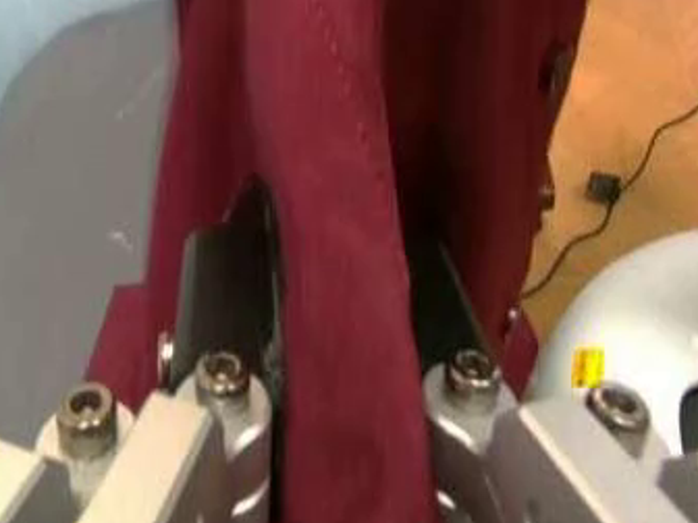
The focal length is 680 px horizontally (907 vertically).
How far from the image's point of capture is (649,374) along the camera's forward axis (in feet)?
2.39

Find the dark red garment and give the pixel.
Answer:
(302, 100)

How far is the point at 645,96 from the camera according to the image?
4.110 ft

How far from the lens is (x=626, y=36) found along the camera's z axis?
1341 mm

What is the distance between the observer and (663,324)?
752 mm
